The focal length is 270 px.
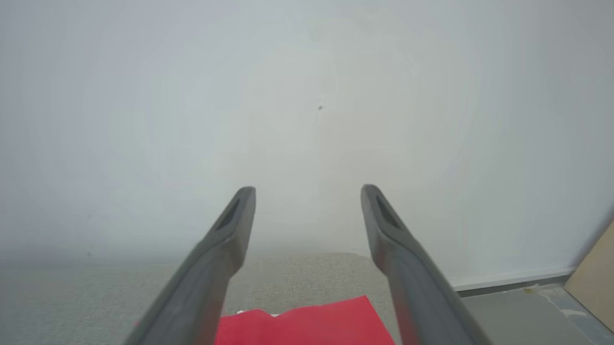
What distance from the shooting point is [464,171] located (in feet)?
1.765

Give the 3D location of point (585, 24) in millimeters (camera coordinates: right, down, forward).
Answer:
(499, -268, 445)

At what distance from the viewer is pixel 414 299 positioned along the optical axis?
0.063 meters

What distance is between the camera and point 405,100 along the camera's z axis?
1.501 feet

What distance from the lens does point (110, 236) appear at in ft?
1.540

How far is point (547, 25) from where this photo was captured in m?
0.436

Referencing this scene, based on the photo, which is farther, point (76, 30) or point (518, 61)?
point (518, 61)

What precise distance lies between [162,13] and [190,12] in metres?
0.035

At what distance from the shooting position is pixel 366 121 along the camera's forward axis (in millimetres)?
462

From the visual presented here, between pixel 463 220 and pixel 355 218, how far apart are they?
264 millimetres

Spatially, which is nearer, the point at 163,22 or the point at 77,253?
the point at 163,22

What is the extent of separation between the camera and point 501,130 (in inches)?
20.22

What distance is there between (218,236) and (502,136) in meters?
0.615

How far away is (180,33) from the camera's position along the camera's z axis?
370 millimetres

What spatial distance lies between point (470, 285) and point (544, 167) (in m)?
0.352

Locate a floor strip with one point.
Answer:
(529, 307)

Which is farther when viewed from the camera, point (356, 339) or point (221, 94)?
point (221, 94)

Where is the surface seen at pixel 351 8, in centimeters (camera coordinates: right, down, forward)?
(6.4, -23.3, 38.7)
